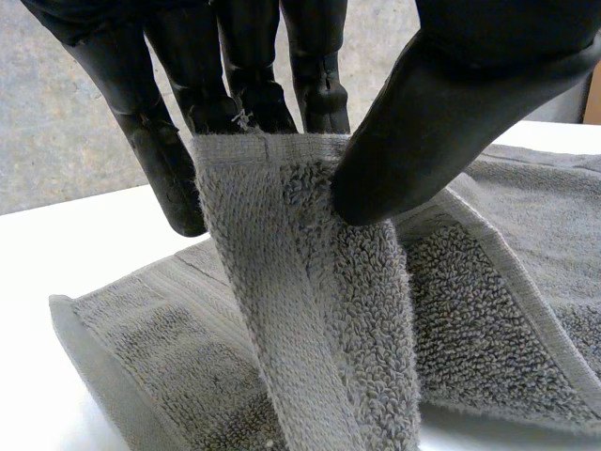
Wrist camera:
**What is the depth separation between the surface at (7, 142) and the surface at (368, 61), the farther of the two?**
roughly 10.3 inches

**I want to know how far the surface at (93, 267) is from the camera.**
roughly 16.0 inches

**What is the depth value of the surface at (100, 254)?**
roughly 17.0 inches

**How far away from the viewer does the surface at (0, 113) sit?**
roughly 20.5 inches

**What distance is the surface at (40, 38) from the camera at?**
roughly 20.4 inches

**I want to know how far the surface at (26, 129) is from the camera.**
roughly 21.3 inches

